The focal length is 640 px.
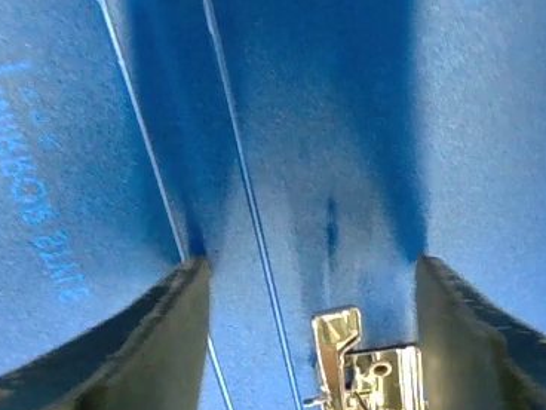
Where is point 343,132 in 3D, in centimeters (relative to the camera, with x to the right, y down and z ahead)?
(1.5, -1.5, 13.6)

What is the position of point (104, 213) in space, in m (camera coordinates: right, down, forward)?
(-0.036, 0.002, 0.144)

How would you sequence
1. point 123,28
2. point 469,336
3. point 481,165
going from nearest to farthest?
point 469,336 → point 123,28 → point 481,165

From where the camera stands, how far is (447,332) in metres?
0.101

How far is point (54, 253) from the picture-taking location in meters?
0.149

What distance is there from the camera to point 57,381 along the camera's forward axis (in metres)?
0.081

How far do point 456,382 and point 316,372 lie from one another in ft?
0.260

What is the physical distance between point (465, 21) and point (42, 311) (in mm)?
117

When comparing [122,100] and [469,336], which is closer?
[469,336]

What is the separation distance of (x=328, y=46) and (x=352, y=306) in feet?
0.226

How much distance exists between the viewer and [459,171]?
142 mm

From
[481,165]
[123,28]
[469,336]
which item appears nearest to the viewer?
[469,336]

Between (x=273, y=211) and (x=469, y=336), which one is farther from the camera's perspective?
(x=273, y=211)

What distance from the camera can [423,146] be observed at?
0.138 meters

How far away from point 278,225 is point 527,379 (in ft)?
0.259

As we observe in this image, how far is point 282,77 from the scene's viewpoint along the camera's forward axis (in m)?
0.128

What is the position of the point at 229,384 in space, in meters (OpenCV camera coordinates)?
(-0.012, 0.048, 0.176)

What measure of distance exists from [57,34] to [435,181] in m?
0.084

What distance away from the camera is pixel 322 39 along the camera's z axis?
124 millimetres

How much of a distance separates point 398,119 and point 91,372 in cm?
8.1

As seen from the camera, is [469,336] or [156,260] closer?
[469,336]

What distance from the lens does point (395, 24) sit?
0.123 metres

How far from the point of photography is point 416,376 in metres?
0.175
